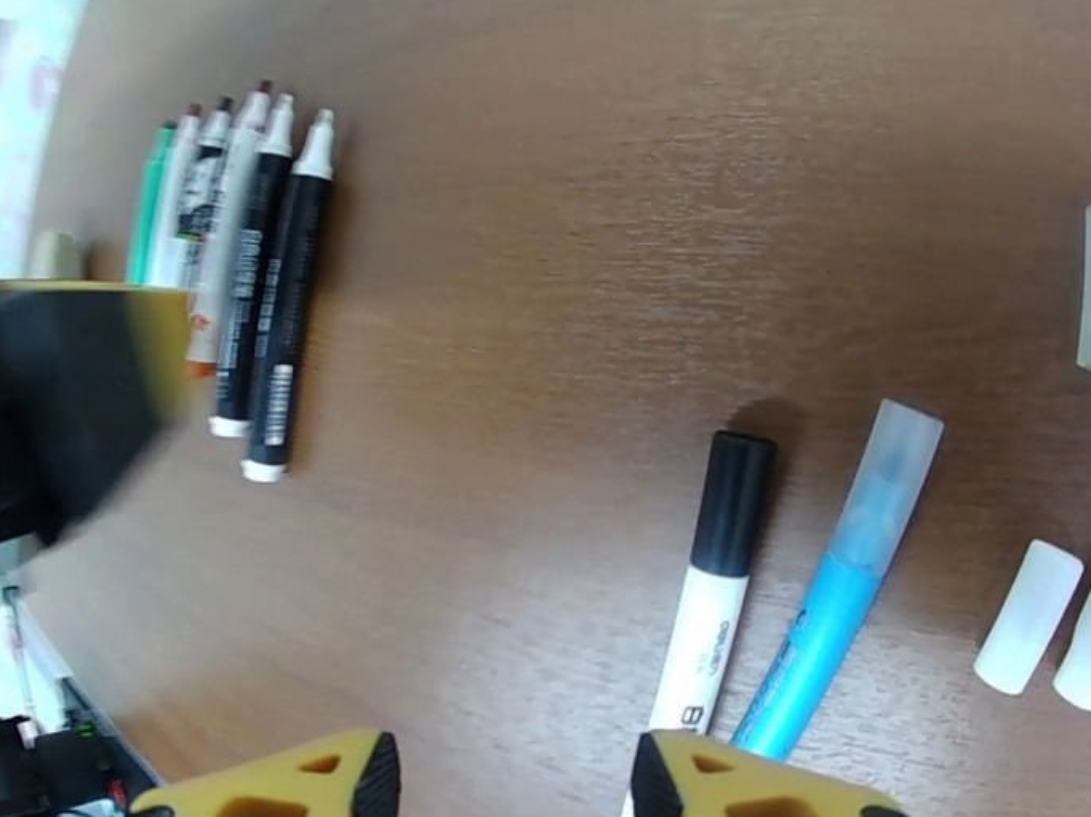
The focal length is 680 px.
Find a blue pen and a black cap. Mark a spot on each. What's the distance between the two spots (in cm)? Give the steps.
Blue pen: pixel (893, 466), depth ≈ 12.6 cm
Black cap: pixel (741, 462), depth ≈ 14.3 cm
Offset in the image plane ≈ 3.0 cm
Depth offset = 14.3 - 12.6 = 1.7 cm
Straight-line distance = √(offset in the image plane² + depth offset²) = √(3.0² + 1.7²) = 3.4 cm
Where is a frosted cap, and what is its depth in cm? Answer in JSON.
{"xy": [1035, 605], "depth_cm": 10.5}
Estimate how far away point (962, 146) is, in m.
0.121
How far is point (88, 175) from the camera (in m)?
0.395
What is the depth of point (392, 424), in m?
0.214
